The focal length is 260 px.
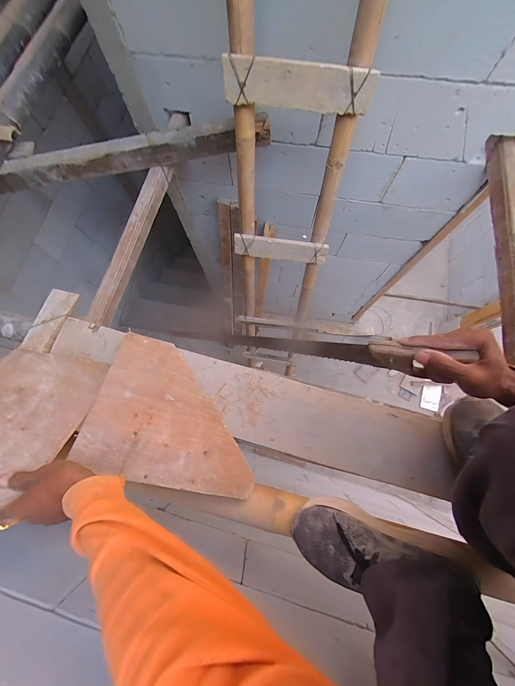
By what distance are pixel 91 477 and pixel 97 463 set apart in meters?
0.106

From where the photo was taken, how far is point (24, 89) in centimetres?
77.4

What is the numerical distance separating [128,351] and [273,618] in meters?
0.592

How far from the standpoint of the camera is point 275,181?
1.023 meters

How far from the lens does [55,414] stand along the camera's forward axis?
0.429 m

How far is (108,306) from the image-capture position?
2.259ft

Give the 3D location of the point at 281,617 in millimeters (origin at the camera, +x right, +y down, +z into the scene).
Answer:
(47, 540, 505)

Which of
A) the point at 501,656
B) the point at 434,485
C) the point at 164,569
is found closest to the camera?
the point at 164,569

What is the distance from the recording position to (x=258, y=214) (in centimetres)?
120.5

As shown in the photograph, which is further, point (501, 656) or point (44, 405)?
point (501, 656)

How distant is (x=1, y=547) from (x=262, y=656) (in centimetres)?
56.2

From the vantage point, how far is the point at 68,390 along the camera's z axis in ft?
1.525

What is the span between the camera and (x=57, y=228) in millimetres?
1621

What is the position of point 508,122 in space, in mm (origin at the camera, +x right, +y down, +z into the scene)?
(707, -623, 727)

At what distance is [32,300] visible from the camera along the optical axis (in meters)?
1.497

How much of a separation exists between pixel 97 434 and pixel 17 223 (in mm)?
1592

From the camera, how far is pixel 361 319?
226.2 centimetres

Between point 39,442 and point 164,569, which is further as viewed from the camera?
point 39,442

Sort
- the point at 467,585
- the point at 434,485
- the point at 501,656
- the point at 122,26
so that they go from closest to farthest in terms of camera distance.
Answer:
the point at 467,585 < the point at 434,485 < the point at 501,656 < the point at 122,26

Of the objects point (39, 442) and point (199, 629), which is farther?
point (39, 442)

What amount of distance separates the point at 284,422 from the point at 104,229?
219.8cm

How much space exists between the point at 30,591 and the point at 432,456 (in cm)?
71.4

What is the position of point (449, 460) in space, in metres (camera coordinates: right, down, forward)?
(0.362, 0.221, 0.484)
